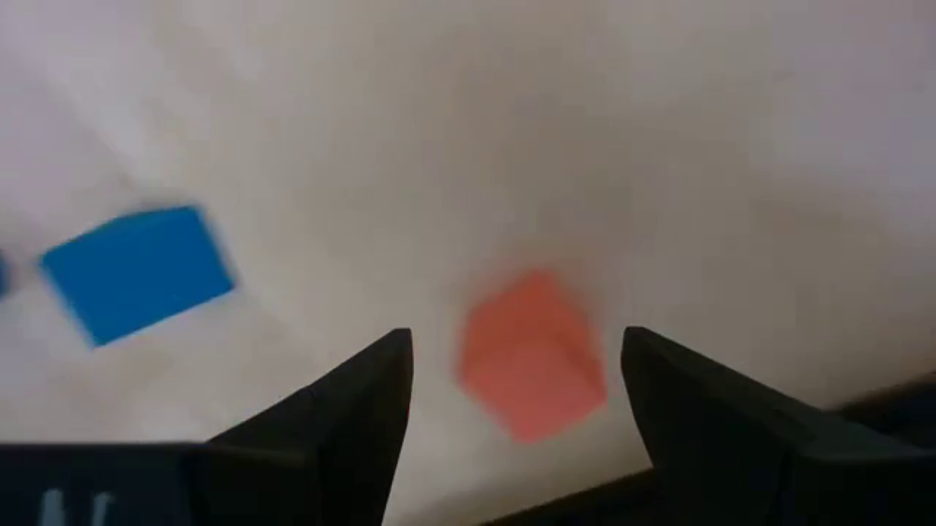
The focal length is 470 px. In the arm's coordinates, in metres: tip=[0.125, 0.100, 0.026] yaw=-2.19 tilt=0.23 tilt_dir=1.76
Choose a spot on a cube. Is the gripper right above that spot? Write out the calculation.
Cube: at (530, 352)
Going straight down, the gripper lands at: (523, 277)
Error right in the picture: about 0.004 m
Error up in the picture: about -0.007 m
Picture right, in the arm's axes = (cos(yaw), sin(yaw)) = (cos(-2.19), sin(-2.19)) = (-0.580, -0.814)
Picture up, in the arm's axes = (-sin(yaw), cos(yaw)) = (0.814, -0.580)
Move = error right * picture right + error up * picture up = 0.004 * (-0.580, -0.814) + (-0.007) * (0.814, -0.580) = (-0.008, 0.001) m
Goal = tip + move = (0.125, 0.100) + (-0.008, 0.001) = (0.117, 0.101) m
Distance to move = sqrt((-0.008)^2 + 0.001^2) = 0.008 m
Lined up (within 0.02 m)? 0.008 < 0.02, so yes
